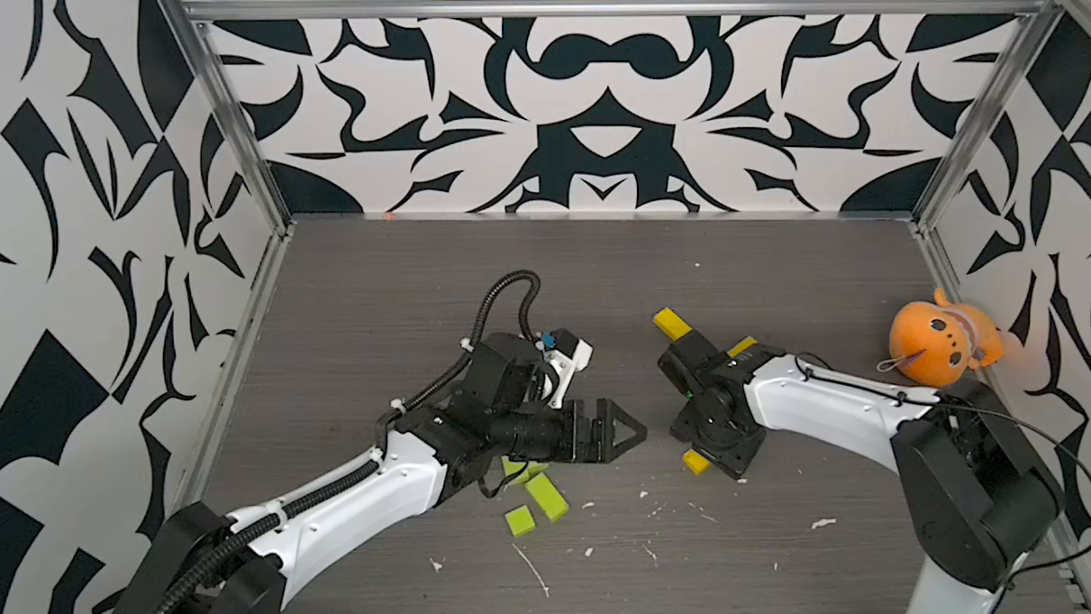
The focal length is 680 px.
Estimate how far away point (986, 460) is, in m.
0.541
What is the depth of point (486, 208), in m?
1.264
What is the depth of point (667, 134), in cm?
114.9
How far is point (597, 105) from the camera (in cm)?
109.9
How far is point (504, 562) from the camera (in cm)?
85.9
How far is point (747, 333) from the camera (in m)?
1.058
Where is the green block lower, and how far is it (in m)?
(540, 489), 0.902 m
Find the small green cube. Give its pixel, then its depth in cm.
(519, 518), 88.0 cm
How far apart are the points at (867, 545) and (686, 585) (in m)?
0.240
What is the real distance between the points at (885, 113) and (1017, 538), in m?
0.802
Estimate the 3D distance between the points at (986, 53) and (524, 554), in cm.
97.6
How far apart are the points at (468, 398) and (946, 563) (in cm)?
42.3
